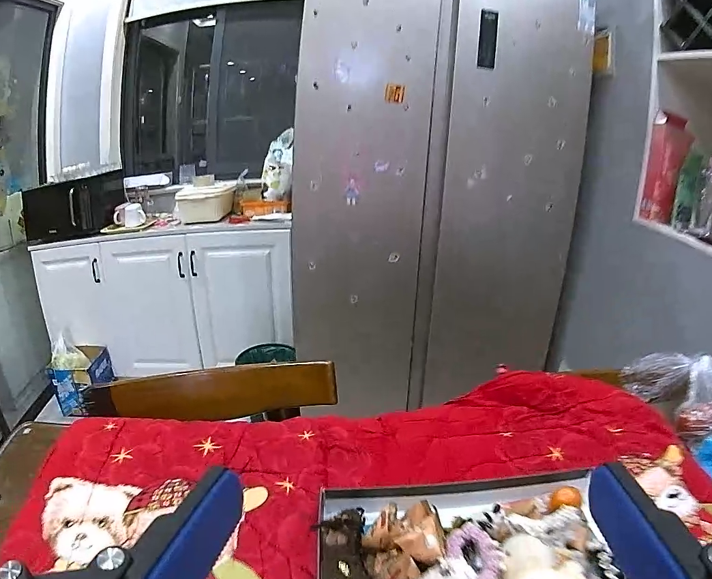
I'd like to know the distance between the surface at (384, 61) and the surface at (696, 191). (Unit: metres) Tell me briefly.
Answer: That's roughly 0.898 m.
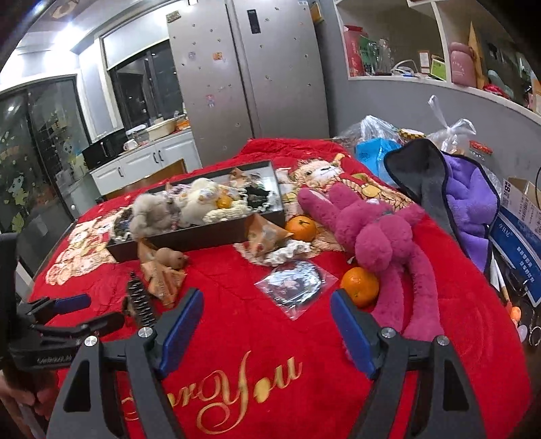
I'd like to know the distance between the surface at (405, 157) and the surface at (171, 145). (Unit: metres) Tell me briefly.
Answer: That's roughly 1.762 m.
